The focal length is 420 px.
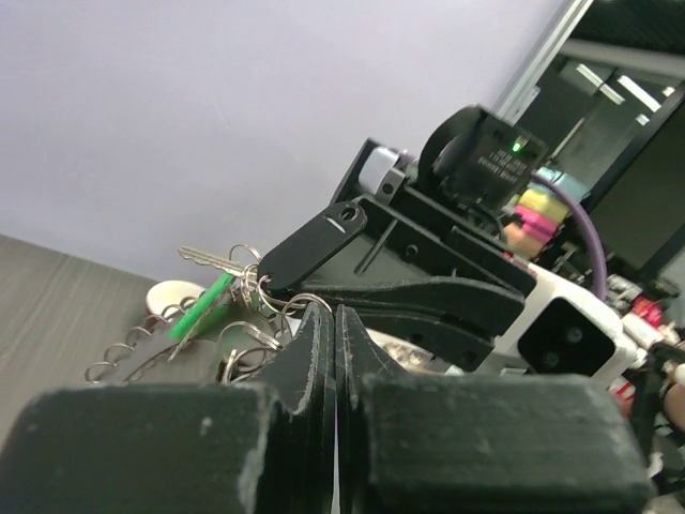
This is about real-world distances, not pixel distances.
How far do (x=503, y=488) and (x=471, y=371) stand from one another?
0.20m

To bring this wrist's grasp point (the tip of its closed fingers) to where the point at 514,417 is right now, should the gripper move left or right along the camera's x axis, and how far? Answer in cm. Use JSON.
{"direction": "right", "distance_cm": 1.7}

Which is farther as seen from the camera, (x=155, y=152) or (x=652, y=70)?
(x=652, y=70)

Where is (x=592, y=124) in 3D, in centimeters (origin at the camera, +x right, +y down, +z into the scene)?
(277.3, -149.7, 463.3)

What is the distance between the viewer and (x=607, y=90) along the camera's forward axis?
4.55 meters

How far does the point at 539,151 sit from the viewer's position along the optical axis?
0.26 meters

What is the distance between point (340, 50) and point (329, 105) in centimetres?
8.8

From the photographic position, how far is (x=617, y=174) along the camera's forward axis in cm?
423.9

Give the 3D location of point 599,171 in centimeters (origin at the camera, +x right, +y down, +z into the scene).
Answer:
(275.6, -93.8, 447.3)

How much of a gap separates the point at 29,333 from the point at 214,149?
0.39 m

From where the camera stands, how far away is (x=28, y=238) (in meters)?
0.70

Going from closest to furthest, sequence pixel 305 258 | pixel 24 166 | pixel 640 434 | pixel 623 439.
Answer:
pixel 623 439 < pixel 305 258 < pixel 24 166 < pixel 640 434

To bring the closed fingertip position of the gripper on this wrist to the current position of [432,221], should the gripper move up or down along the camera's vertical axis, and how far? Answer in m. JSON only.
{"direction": "up", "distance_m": 0.038}

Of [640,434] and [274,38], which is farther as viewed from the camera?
[640,434]

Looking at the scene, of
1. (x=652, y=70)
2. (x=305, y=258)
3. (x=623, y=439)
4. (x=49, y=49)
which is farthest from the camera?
(x=652, y=70)

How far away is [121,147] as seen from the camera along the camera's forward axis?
0.69 meters

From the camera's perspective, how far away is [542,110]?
949 millimetres

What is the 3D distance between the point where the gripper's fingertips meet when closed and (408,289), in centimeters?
4.4

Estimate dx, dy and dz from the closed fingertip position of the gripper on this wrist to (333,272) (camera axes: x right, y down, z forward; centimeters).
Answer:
(-0.1, -1.3, 1.7)

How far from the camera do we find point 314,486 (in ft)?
0.22

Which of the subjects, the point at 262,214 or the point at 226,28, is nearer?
the point at 226,28

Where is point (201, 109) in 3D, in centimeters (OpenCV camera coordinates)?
(-23.2, -24.4, 68.3)

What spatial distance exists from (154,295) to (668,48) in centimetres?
509.8

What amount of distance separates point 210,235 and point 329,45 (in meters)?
0.40

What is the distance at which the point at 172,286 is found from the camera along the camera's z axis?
0.68 metres

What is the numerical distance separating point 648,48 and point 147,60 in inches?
202.03

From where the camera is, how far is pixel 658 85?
4.16 meters
